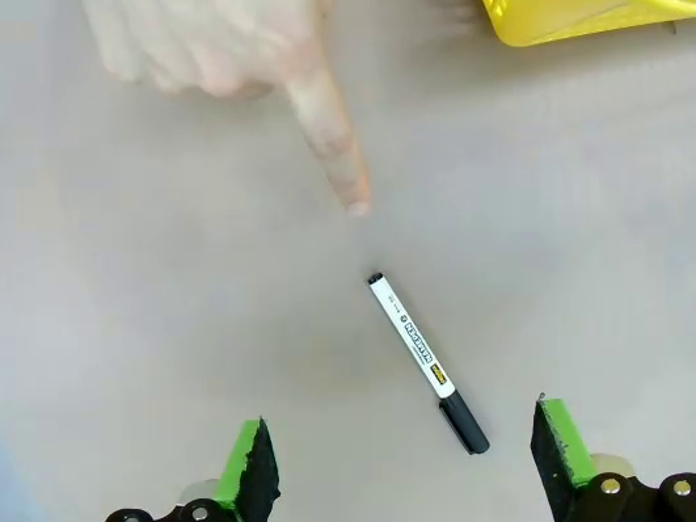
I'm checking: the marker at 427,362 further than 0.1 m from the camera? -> yes
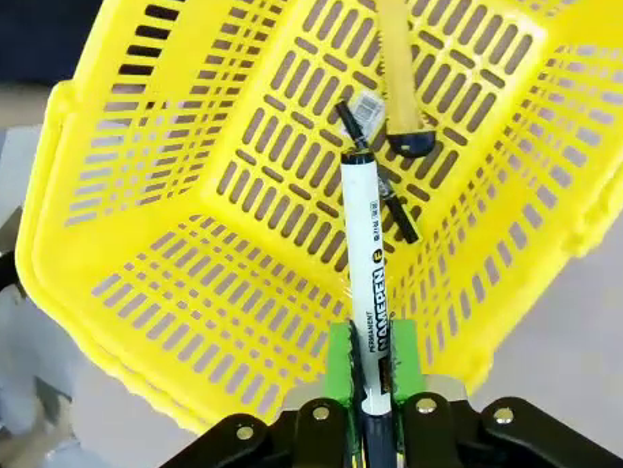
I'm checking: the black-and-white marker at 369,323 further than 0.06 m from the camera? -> yes
